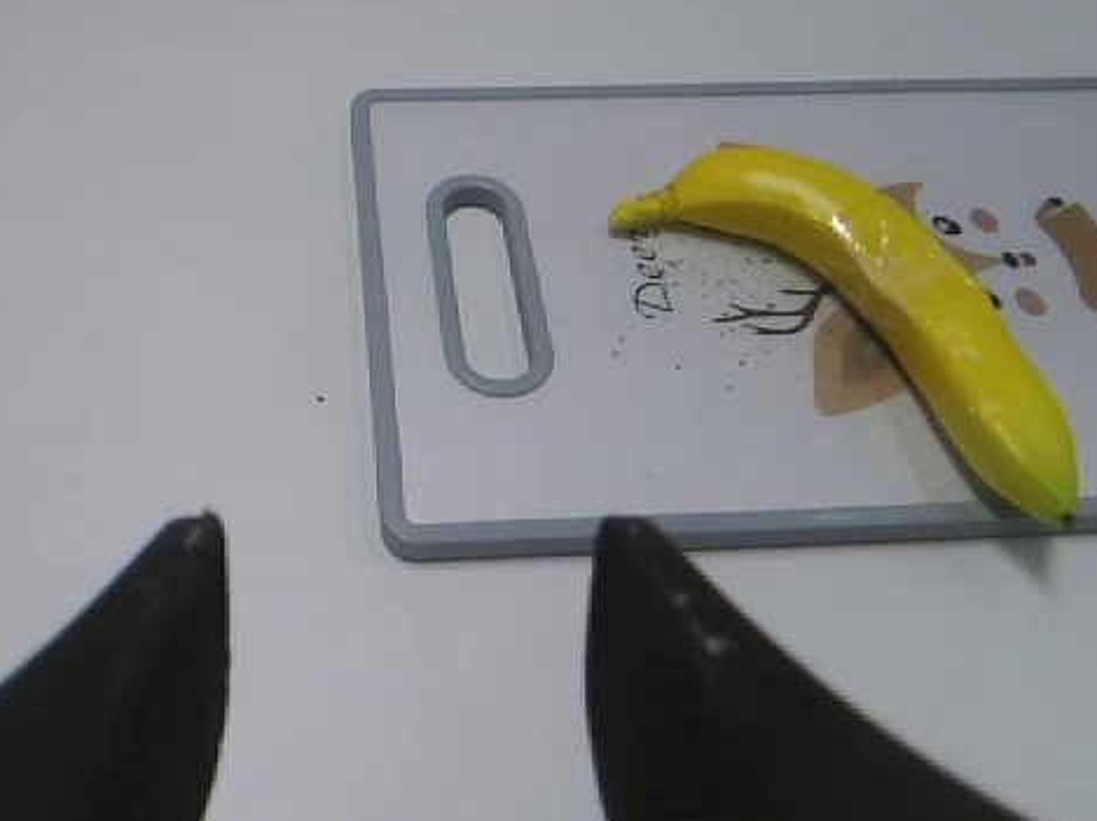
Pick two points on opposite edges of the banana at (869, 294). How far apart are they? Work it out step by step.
Physical size ≈ 16.6 cm
Opposite edges: (688, 169), (1073, 435)
Size in the image = sqrt((1073 - 688)^2 + (435 - 169)^2) = 468 px
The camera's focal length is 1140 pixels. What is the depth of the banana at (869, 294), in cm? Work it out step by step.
Distance = focal length * physical size / size in the image = 1140 * 16.6 / 468 = 40.4 cm
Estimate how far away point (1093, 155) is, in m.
0.513
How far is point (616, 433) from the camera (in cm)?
41.1
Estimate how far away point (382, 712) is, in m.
0.348
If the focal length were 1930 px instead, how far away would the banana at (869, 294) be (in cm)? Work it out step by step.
Distance = focal length * physical size / size in the image = 1930 * 16.6 / 468 = 68.5 cm
